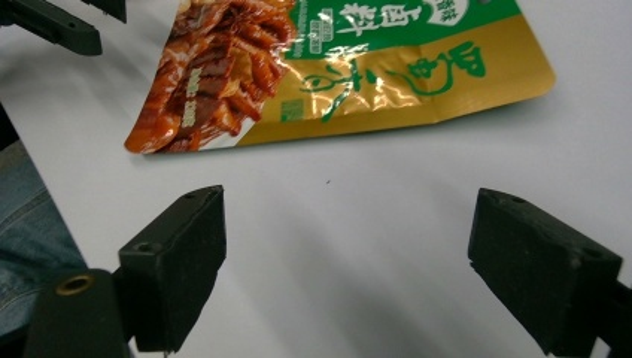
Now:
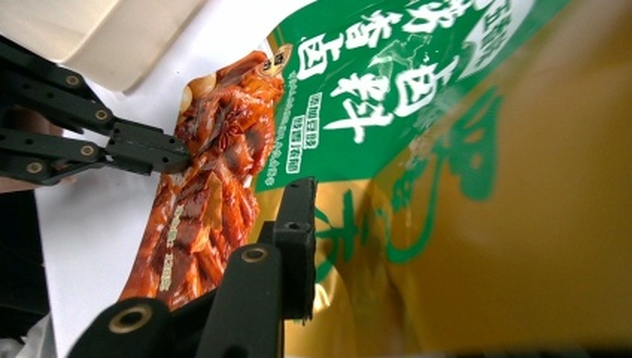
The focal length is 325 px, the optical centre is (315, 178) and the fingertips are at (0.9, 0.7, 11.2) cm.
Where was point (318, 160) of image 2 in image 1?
[335, 47]
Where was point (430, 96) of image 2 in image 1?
[404, 21]
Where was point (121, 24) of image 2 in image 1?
out of view
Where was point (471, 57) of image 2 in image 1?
[433, 12]
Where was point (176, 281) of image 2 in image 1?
[202, 118]
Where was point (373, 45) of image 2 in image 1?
out of view
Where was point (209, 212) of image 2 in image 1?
[236, 71]
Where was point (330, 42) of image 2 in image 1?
out of view
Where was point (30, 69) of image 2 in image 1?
out of view
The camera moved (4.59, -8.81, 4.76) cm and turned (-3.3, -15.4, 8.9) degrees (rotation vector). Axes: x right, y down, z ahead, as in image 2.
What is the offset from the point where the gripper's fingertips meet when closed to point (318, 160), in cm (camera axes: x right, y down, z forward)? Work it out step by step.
Same point in image 1: (335, 47)
Lens distortion: small
With the camera's turn undone = (335, 47) rotated by (3.3, 15.4, -8.9) degrees = (404, 9)
Parallax in y = 9 − 160 = -151 px
Pixels from centre = 9 − 178 = -169 px
Depth = (focal length × move down − pixels from centre × move ahead) / parallax = (325 × (-8.81) − (-169) × 4.76) / (-151) = (-2863.25 − (-804.44)) / (-151) = -2058.81 / (-151) = 13.6 cm
Right of the camera = (x − centre x) × depth / focal length = (318 − 315) × 13.6 / 325 = 0.1 cm
Down from the camera = (y − centre y) × depth / focal length = (160 − 178) × 13.6 / 325 = -0.8 cm
Offset = (right, down, depth) − fingertips = (0.1, -0.8, 13.6) − (0.9, 0.7, 11.2) = (-0.8, -1.5, 2.4) cm
Would closing now pinch that exact spot? no
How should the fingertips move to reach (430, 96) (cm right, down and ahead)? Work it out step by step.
Same point in image 1: (404, 21)
Lens distortion: small
With the camera's turn undone = (404, 21) rotated by (3.3, 15.4, -8.9) degrees = (480, -43)
Parallax in y = -43 − 96 = -139 px
Pixels from centre = -43 − 178 = -221 px
Depth = (focal length × move down − pixels from centre × move ahead) / parallax = (325 × (-8.81) − (-221) × 4.76) / (-139) = (-2863.25 − (-1051.96)) / (-139) = -1811.29 / (-139) = 13.0 cm
Right of the camera = (x − centre x) × depth / focal length = (430 − 315) × 13.0 / 325 = 4.6 cm
Down from the camera = (y − centre y) × depth / focal length = (96 − 178) × 13.0 / 325 = -3.3 cm
Offset = (right, down, depth) − fingertips = (4.6, -3.3, 13.0) − (0.9, 0.7, 11.2) = (3.7, -4.0, 1.8) cm
Would closing now pinch that exact spot? no
